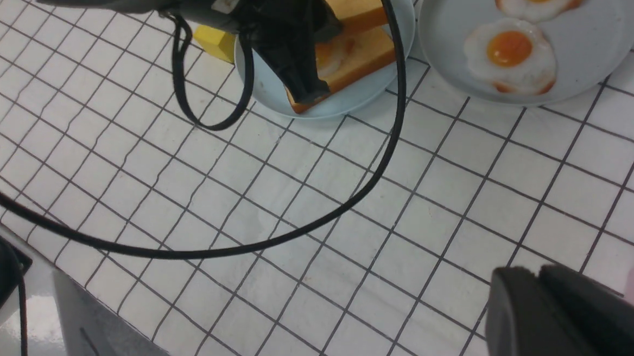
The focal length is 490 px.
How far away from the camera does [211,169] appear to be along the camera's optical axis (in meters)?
0.51

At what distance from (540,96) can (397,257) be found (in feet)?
0.61

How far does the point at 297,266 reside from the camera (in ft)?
1.45

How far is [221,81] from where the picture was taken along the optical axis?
1.774 feet

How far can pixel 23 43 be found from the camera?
65.7 centimetres

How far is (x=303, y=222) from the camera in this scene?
45.5 cm

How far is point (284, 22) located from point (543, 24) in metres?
0.26

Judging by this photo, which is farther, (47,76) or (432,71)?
(47,76)

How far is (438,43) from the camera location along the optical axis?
47.3 cm

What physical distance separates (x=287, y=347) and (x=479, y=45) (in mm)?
323

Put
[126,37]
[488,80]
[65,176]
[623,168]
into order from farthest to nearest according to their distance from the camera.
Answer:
1. [126,37]
2. [65,176]
3. [488,80]
4. [623,168]

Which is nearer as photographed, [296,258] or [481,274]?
[481,274]

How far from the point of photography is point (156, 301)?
474mm

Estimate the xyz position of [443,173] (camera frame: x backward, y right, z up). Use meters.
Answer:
(-0.432, 0.112, 0.004)

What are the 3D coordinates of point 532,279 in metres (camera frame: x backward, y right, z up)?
(-0.100, 0.044, -0.021)

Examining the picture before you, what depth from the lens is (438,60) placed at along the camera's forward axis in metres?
0.46

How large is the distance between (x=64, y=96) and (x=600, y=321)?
636 mm

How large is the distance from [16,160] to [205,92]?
244 mm

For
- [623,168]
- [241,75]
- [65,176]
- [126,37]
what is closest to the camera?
[623,168]

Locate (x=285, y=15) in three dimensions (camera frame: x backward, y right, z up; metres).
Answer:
(-0.323, -0.020, 0.105)

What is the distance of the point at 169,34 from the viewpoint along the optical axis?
1.924 ft

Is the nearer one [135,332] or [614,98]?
[614,98]

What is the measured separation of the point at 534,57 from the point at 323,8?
0.20 metres
